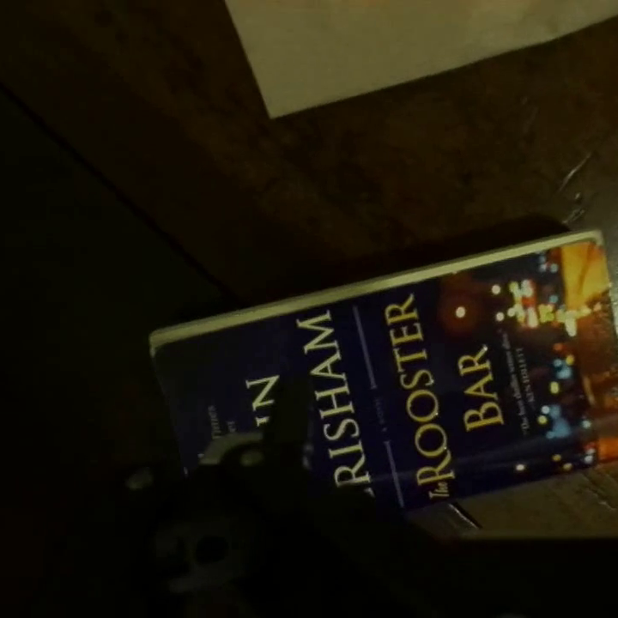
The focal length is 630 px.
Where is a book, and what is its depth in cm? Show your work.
Position in the image: (404, 369)
Endpoints: (178, 445), (617, 341)
Apparent size = sqrt((617 - 178)**2 + (445 - 341)**2) = 451 px
Actual size ~ 18.8 cm
Depth = focal length * actual size / apparent size = 630 * 18.8 / 451 = 26.3 cm
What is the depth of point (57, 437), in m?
0.29
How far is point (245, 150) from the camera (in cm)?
27.3
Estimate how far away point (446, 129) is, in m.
0.27
